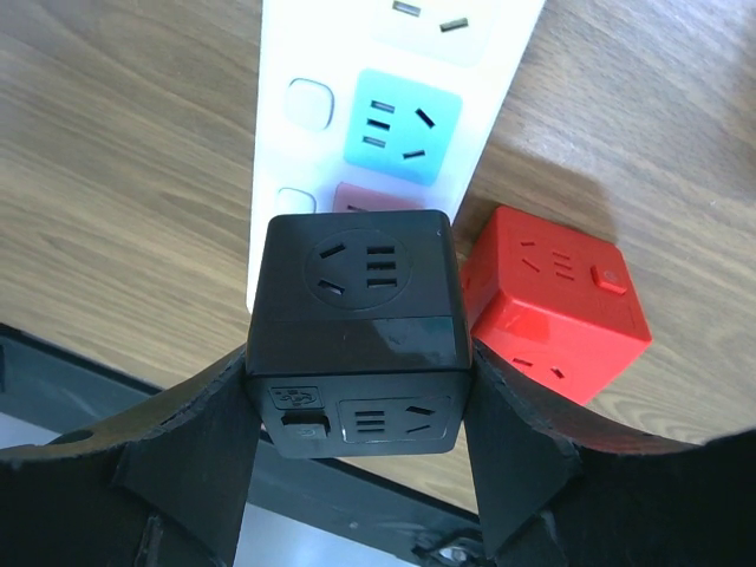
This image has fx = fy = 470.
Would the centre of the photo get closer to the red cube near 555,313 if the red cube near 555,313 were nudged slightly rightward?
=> no
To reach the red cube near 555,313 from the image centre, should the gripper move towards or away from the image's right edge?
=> towards
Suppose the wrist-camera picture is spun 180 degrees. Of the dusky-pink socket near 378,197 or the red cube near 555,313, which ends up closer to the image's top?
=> the red cube
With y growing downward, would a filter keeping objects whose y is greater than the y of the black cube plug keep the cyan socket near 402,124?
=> no
